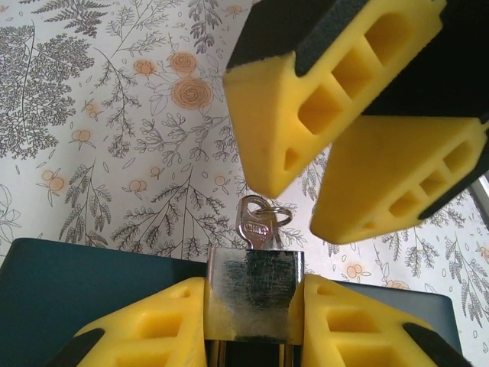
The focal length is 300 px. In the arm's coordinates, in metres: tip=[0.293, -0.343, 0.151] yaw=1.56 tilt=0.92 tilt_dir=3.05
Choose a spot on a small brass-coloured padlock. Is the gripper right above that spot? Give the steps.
Small brass-coloured padlock: at (252, 293)
Where the gripper would land: (252, 292)
Error right in the picture ≈ -0.002 m
Error up in the picture ≈ -0.001 m
Picture right, in the arm's axes = (cos(yaw), sin(yaw)) = (cos(1.56), sin(1.56)) = (0.011, 1.000)
Picture up, in the arm's axes = (-sin(yaw), cos(yaw)) = (-1.000, 0.011)
Move = error right * picture right + error up * picture up = -0.002 * (0.011, 1.000) + (-0.001) * (-1.000, 0.011) = (0.001, -0.002) m
Target = tip + move = (0.293, -0.343) + (0.001, -0.002) = (0.294, -0.345) m
Distance to move = sqrt(0.001^2 + (-0.002)^2) = 0.002 m
Lined up (within 0.02 m)? 0.002 < 0.02, so yes
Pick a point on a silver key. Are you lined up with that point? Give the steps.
Silver key: at (256, 228)
Where the gripper would land: (252, 292)
Error right in the picture ≈ 0.001 m
Error up in the picture ≈ 0.020 m
Picture right, in the arm's axes = (cos(yaw), sin(yaw)) = (cos(1.56), sin(1.56)) = (0.011, 1.000)
Picture up, in the arm's axes = (-sin(yaw), cos(yaw)) = (-1.000, 0.011)
Move = error right * picture right + error up * picture up = 0.001 * (0.011, 1.000) + 0.020 * (-1.000, 0.011) = (-0.020, 0.001) m
Target = tip + move = (0.293, -0.343) + (-0.020, 0.001) = (0.273, -0.342) m
Distance to move = sqrt((-0.020)^2 + 0.001^2) = 0.02002 m
Lined up (within 0.02 m)? 0.02002 >= 0.02, so no
